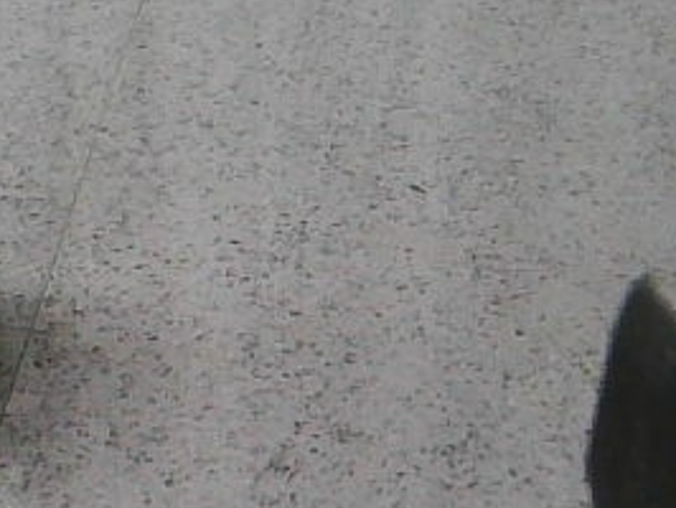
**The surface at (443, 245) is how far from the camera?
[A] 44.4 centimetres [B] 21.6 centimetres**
[A]

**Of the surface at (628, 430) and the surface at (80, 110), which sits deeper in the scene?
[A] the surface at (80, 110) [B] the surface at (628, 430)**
[A]

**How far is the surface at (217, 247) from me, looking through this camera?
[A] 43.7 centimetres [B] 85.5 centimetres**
[A]

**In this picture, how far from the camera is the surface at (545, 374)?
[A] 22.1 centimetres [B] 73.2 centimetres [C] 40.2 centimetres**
[C]

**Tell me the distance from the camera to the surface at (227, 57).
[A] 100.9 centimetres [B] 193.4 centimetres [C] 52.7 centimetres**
[C]

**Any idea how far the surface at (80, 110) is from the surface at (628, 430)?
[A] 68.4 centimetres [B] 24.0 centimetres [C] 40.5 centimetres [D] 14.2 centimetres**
[C]

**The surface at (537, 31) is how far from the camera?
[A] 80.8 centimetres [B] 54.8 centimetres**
[B]

